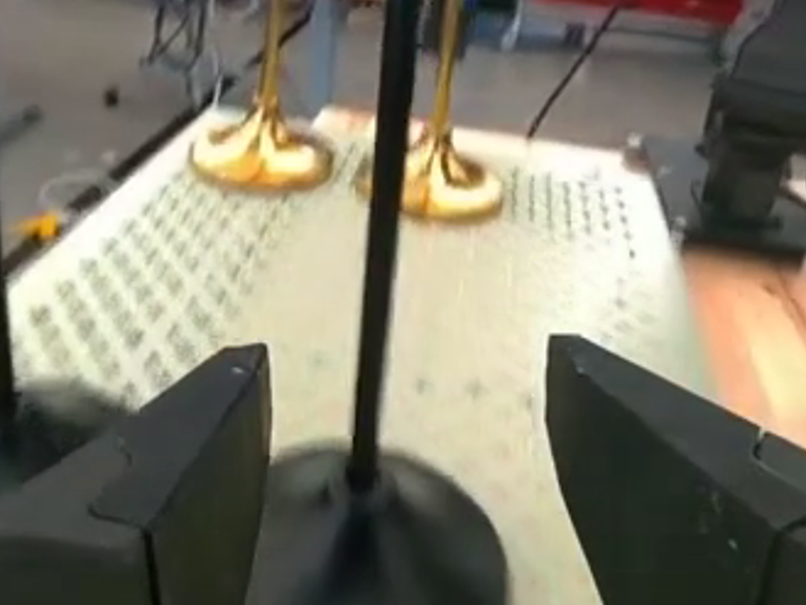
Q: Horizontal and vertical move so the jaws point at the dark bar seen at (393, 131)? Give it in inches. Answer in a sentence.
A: The end effector points straight at the dark bar seen at (393, 131) after shifting 0.1 in to the left and 1.1 in up.
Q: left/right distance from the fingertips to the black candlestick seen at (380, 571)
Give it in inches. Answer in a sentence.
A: For the fingers to line up with the black candlestick seen at (380, 571), the hand should shift 0.1 in to the left.
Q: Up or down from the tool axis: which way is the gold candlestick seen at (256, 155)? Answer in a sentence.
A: In the end effector's frame, pointing straight at the gold candlestick seen at (256, 155) requires the gripper to move down.
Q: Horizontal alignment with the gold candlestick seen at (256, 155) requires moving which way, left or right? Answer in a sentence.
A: Relative to my fingers, the gold candlestick seen at (256, 155) is on my left.
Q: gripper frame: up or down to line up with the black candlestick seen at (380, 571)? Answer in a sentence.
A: To aim directly at the black candlestick seen at (380, 571), the end effector must shift, in its own frame, down.
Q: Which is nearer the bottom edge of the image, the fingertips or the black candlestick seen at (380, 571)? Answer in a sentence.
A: The black candlestick seen at (380, 571) is closer to the bottom edge than the fingertips.
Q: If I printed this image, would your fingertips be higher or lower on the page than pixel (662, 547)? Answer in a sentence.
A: The fingertips are higher in the image.
